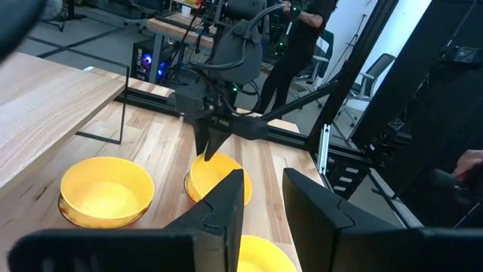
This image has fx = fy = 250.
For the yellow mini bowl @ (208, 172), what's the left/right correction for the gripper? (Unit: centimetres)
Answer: My estimate is 7.5 centimeters to the left.
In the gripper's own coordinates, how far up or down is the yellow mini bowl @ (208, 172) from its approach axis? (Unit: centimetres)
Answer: Move the gripper 15.9 centimeters down.
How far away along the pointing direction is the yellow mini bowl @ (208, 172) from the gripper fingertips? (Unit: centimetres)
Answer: Still 30.8 centimeters.
